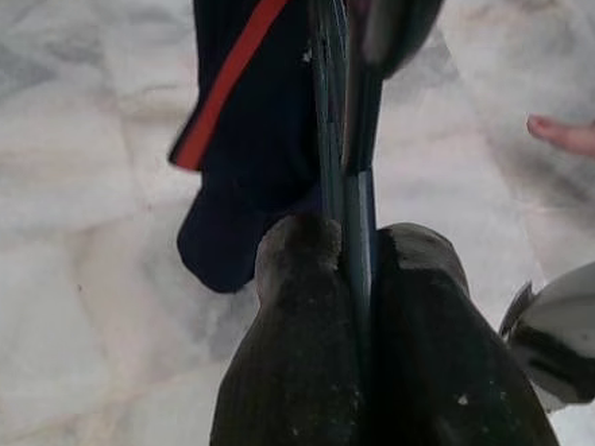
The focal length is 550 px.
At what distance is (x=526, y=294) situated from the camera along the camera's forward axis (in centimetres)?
46.7

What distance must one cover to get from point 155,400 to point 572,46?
3.198 feet

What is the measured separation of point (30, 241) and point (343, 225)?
803 mm

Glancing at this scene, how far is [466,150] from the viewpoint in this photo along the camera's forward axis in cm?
92.7

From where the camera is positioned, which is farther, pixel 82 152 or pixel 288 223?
pixel 82 152

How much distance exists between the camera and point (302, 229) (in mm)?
87

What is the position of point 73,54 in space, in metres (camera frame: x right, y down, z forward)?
(-0.363, -0.275, 0.893)

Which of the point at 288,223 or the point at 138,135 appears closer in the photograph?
the point at 288,223

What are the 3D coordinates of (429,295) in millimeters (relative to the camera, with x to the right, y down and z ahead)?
(17, 9, 68)

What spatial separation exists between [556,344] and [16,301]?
2.212ft

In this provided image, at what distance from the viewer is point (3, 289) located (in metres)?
0.758

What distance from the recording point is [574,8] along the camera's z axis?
107.3cm

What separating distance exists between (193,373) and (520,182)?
0.613m

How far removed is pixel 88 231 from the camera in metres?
0.799

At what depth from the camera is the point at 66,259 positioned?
0.782m

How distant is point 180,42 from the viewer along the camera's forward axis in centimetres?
92.3
